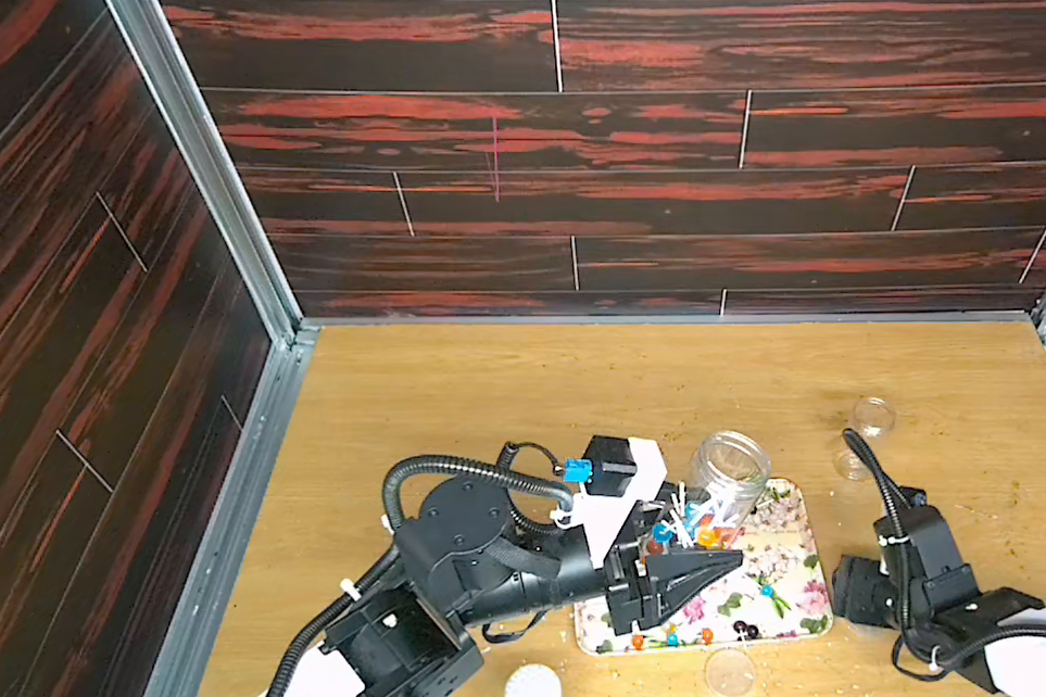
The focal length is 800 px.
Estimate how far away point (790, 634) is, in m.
0.904
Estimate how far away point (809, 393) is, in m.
1.132
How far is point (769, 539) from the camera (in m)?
0.982
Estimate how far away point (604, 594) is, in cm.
56.1
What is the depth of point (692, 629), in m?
0.905
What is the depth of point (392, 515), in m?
0.483
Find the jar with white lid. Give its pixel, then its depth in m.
(533, 692), 0.762 m
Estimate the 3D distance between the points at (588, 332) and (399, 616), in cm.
71.7
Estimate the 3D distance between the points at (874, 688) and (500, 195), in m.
0.762
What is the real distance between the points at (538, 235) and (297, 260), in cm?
36.9
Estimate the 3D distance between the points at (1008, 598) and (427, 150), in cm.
82.0
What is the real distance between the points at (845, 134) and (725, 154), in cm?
15.0
